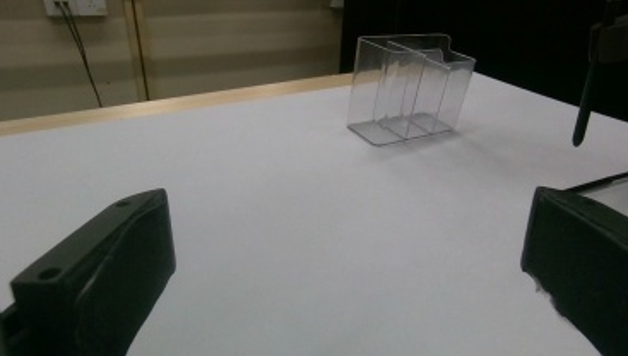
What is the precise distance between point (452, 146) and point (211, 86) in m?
1.32

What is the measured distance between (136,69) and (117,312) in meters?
1.49

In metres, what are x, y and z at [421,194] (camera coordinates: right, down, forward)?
(0.094, 0.014, 0.326)

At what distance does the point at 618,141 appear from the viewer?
46.5 cm

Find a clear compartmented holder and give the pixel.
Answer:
(409, 89)

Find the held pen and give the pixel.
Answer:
[582, 108]

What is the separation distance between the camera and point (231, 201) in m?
0.29

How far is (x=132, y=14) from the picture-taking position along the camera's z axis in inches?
49.59

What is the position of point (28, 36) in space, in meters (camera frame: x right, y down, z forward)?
(-0.869, -0.429, 1.111)

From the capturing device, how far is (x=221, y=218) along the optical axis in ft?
0.90

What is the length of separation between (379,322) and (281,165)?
18.0 centimetres

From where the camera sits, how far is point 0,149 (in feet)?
1.06

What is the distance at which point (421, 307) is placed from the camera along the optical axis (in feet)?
0.73

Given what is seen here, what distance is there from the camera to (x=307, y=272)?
0.24 metres

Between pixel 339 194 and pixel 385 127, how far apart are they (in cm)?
11.1

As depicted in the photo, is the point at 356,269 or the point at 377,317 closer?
the point at 377,317

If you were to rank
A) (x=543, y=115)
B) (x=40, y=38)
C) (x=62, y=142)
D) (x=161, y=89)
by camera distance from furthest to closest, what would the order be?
(x=161, y=89) > (x=40, y=38) > (x=543, y=115) > (x=62, y=142)

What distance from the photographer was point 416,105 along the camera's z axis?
1.288 ft

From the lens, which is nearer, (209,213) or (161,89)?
(209,213)
